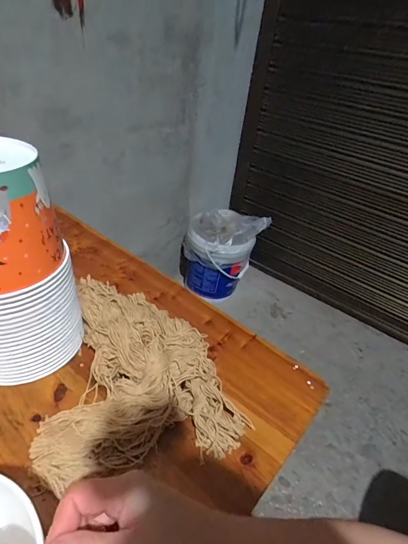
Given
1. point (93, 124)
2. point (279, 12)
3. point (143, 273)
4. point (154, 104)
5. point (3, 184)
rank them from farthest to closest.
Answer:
point (279, 12) > point (154, 104) > point (93, 124) > point (143, 273) > point (3, 184)

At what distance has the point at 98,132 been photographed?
1063mm

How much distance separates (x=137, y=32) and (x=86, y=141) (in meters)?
0.35

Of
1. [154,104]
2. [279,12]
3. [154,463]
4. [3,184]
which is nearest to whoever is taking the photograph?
[3,184]

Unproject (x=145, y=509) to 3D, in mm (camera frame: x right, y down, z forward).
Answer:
(-41, 165, 234)

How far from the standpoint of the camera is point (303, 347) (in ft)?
4.90

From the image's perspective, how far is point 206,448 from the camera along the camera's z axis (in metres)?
0.42

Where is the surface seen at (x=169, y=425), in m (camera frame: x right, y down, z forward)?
(-0.045, 0.200, 0.442)

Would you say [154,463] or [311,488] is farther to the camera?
[311,488]

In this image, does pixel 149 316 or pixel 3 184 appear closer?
pixel 3 184

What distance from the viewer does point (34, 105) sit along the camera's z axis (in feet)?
2.89

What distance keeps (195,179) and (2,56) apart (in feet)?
2.86

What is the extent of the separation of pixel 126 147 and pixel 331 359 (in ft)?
4.04

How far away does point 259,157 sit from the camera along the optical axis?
1.69 metres

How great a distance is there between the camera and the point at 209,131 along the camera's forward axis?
57.27 inches

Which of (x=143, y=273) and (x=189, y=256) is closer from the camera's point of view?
(x=143, y=273)

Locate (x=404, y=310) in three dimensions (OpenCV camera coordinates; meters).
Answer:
(0.932, 0.181, 1.570)

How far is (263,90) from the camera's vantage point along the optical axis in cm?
152.3

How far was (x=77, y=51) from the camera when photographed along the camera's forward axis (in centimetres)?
89.6

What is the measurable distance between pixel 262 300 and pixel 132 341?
1.31 meters

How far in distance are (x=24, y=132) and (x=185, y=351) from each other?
0.78 meters

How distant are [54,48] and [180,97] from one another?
0.49 metres

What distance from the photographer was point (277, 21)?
135.5 centimetres
